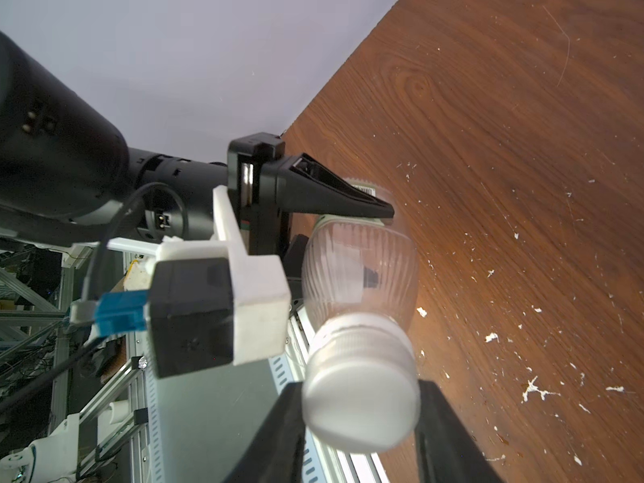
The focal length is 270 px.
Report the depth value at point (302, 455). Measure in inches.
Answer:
3.5in.
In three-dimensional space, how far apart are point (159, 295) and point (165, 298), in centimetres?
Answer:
0.2cm.
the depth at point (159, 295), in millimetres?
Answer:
91mm.
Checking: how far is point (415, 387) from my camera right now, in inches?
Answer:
3.1in.
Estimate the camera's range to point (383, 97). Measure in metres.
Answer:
0.457m.
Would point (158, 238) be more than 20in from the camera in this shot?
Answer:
No.
